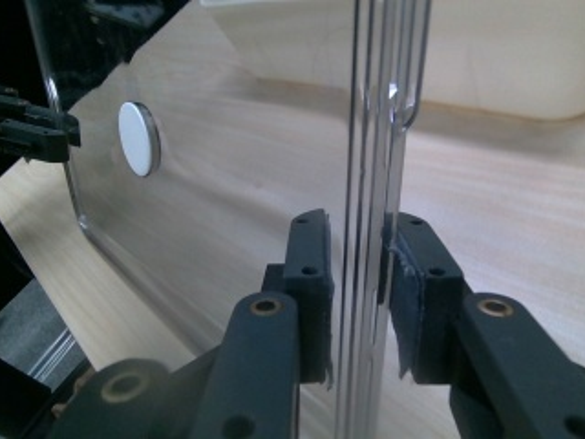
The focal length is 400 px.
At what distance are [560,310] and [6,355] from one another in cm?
170.5

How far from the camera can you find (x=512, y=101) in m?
0.195

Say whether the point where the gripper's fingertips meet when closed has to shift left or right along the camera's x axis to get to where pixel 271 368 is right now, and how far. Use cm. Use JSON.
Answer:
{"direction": "left", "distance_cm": 2.0}

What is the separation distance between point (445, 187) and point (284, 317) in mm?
160

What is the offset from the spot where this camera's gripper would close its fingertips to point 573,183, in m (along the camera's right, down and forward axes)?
(0.111, -0.025, 0.060)

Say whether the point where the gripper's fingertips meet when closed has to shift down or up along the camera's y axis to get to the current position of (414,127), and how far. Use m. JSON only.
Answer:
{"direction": "up", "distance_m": 0.065}

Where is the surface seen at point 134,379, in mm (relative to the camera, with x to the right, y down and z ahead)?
(-23, 24, 60)

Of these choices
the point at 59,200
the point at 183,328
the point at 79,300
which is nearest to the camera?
the point at 183,328

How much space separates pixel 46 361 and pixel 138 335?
4.285 feet

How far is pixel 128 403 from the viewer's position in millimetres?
56

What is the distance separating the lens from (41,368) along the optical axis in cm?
128.6

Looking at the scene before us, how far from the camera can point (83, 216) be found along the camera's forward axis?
34.3cm

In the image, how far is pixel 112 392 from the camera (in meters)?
0.058

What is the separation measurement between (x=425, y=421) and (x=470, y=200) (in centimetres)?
10.4

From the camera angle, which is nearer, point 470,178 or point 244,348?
point 244,348

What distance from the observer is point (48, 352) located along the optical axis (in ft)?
4.316

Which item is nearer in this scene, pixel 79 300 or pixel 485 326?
pixel 485 326

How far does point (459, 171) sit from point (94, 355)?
0.796 ft

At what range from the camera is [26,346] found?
1383mm

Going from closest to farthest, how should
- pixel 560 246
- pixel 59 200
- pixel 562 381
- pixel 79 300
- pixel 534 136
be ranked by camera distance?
1. pixel 562 381
2. pixel 560 246
3. pixel 534 136
4. pixel 79 300
5. pixel 59 200

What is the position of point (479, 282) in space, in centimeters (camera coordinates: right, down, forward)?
(8.1, 2.7, 16.6)

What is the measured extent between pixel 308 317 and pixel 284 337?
0.017m

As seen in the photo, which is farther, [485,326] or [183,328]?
[183,328]

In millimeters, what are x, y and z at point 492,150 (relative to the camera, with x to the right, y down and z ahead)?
(105, -36, 201)

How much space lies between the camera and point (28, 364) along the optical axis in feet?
4.353

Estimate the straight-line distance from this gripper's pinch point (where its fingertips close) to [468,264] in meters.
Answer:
0.089

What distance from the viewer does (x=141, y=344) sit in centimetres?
23.9
